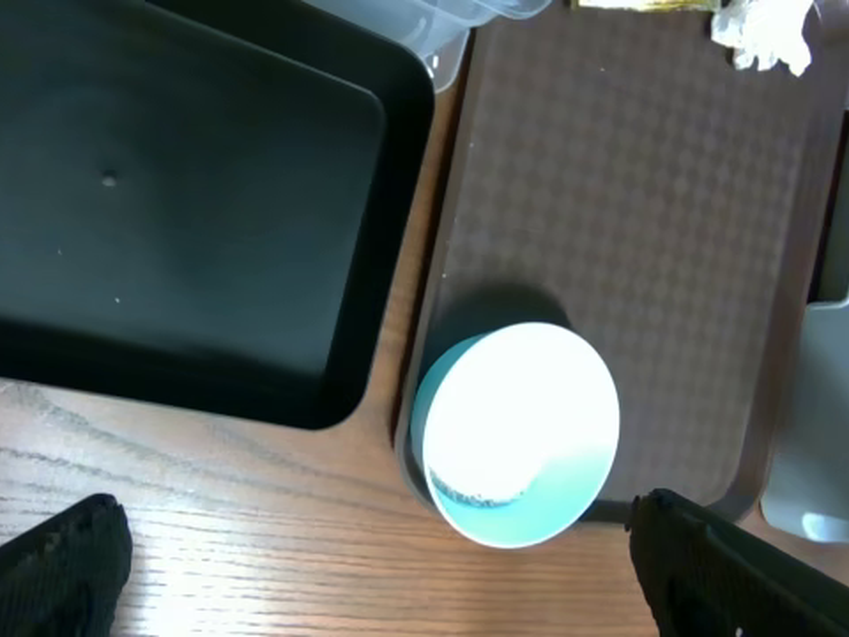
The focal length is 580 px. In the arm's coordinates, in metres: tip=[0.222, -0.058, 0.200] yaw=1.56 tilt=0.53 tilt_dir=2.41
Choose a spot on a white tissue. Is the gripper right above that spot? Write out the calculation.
White tissue: at (757, 25)
Going straight down, the gripper lands at: (223, 361)
Error right in the picture: about 0.321 m
Error up in the picture: about 0.204 m
Picture right, in the arm's axes = (cos(yaw), sin(yaw)) = (cos(1.56), sin(1.56)) = (0.011, 1.000)
Picture up, in the arm's axes = (-sin(yaw), cos(yaw)) = (-1.000, 0.011)
Move = error right * picture right + error up * picture up = 0.321 * (0.011, 1.000) + 0.204 * (-1.000, 0.011) = (-0.200, 0.323) m
Goal = tip + move = (0.222, -0.058) + (-0.200, 0.323) = (0.022, 0.265) m
Length of the move = sqrt((-0.200)^2 + 0.323^2) = 0.380 m
Lined up (within 0.02 m)? 0.380 >= 0.02, so no
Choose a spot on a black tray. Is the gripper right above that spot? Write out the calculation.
Black tray: at (114, 170)
Going straight down, the gripper lands at: (223, 361)
Error right in the picture: about -0.050 m
Error up in the picture: about 0.091 m
Picture right, in the arm's axes = (cos(yaw), sin(yaw)) = (cos(1.56), sin(1.56)) = (0.011, 1.000)
Picture up, in the arm's axes = (-sin(yaw), cos(yaw)) = (-1.000, 0.011)
Move = error right * picture right + error up * picture up = -0.050 * (0.011, 1.000) + 0.091 * (-1.000, 0.011) = (-0.092, -0.049) m
Goal = tip + move = (0.222, -0.058) + (-0.092, -0.049) = (0.130, -0.107) m
Length of the move = sqrt((-0.092)^2 + (-0.049)^2) = 0.104 m
Lined up (within 0.02 m)? 0.104 >= 0.02, so no
